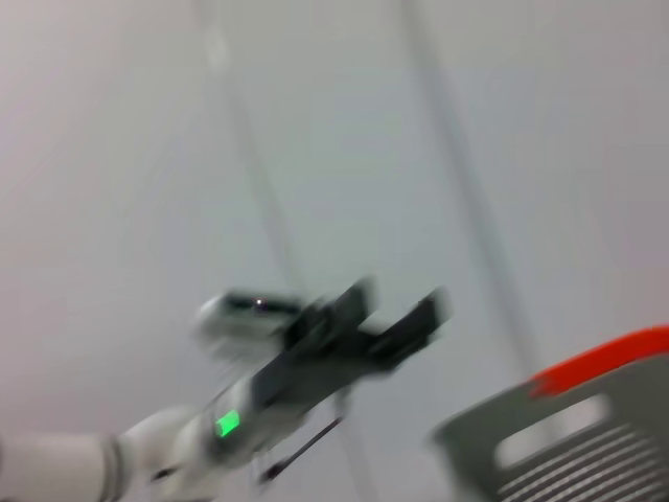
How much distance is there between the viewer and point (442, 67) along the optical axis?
2.618 feet

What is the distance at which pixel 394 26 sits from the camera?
83.2 cm

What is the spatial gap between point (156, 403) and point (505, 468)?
433 millimetres

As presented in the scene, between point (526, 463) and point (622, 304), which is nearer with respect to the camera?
point (526, 463)

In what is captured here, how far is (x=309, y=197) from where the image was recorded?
813 mm

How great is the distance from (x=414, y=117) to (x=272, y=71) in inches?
7.63

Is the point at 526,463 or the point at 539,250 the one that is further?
the point at 539,250

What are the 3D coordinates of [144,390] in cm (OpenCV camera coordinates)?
(-23.9, 16.7, 77.7)

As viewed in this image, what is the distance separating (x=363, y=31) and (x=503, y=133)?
0.738ft

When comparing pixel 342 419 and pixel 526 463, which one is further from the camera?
pixel 342 419

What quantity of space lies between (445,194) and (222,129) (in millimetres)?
301

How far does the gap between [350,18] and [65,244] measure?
0.46 metres

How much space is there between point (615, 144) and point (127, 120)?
610 mm

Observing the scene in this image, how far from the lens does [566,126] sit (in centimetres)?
80.3

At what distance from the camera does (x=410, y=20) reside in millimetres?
798

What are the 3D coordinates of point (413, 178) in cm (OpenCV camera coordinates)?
(9.6, -9.9, 83.4)

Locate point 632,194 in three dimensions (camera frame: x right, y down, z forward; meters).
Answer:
(0.370, -0.076, 0.811)

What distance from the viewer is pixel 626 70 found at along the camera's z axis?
0.80m

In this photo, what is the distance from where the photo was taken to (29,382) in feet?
2.52

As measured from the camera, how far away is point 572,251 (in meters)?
0.82

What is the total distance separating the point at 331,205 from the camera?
0.81m
